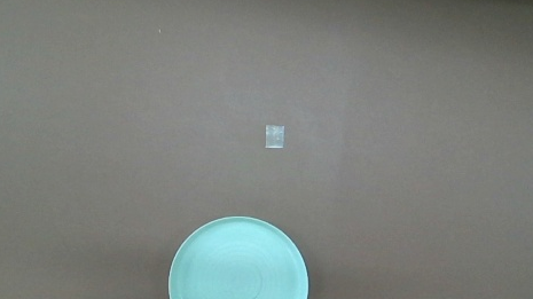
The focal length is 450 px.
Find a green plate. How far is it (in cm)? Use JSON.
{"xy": [237, 282], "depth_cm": 60.2}
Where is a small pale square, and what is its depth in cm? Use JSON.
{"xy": [273, 133], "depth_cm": 59.8}
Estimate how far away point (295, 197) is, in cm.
60.0
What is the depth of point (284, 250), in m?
0.598
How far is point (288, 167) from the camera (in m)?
0.599
